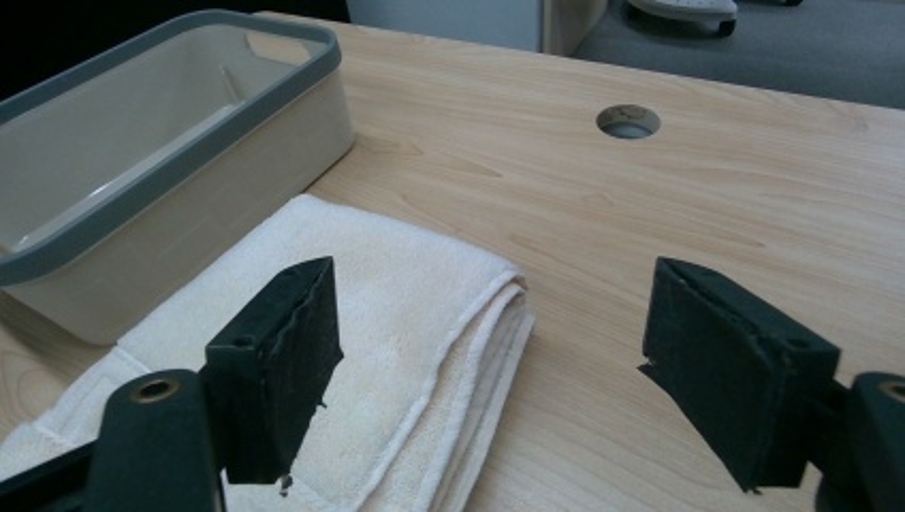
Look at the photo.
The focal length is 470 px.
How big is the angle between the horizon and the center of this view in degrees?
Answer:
48
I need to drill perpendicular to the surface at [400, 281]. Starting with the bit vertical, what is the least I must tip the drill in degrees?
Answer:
17
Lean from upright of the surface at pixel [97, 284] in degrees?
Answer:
6
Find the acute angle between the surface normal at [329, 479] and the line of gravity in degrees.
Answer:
7
